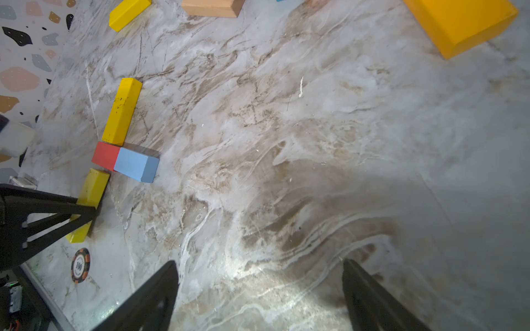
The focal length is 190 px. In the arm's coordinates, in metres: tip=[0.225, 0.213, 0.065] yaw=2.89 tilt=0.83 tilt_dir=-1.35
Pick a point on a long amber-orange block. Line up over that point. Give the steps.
Long amber-orange block: at (459, 23)
Where the gripper would land: (292, 253)
Error right in the picture ≈ 0.113 m
Error up in the picture ≈ 0.131 m
Picture right, in the arm's axes = (cos(yaw), sin(yaw)) = (cos(2.89), sin(2.89)) = (-0.969, 0.249)
Picture up, in the arm's axes = (-sin(yaw), cos(yaw)) = (-0.249, -0.969)
Move = error right · picture right + error up · picture up = 0.113 · (-0.969, 0.249) + 0.131 · (-0.249, -0.969) = (-0.142, -0.099) m
Target = tip + move = (0.225, 0.213) + (-0.142, -0.099) = (0.083, 0.114) m
Distance to move = √((-0.142)² + (-0.099)²) = 0.173 m
Already lined up (within 0.02 m)? 0.173 ≥ 0.02, so no
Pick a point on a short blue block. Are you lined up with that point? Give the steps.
Short blue block: at (135, 164)
Where the gripper would land: (292, 253)
Error right in the picture ≈ -0.180 m
Error up in the picture ≈ 0.078 m
Picture right, in the arm's axes = (cos(yaw), sin(yaw)) = (cos(2.89), sin(2.89)) = (-0.969, 0.249)
Picture up, in the arm's axes = (-sin(yaw), cos(yaw)) = (-0.249, -0.969)
Move = error right · picture right + error up · picture up = -0.180 · (-0.969, 0.249) + 0.078 · (-0.249, -0.969) = (0.155, -0.120) m
Target = tip + move = (0.225, 0.213) + (0.155, -0.120) = (0.380, 0.093) m
Distance to move = √(0.155² + (-0.120)²) = 0.196 m
Lined up (within 0.02 m)? 0.196 ≥ 0.02, so no
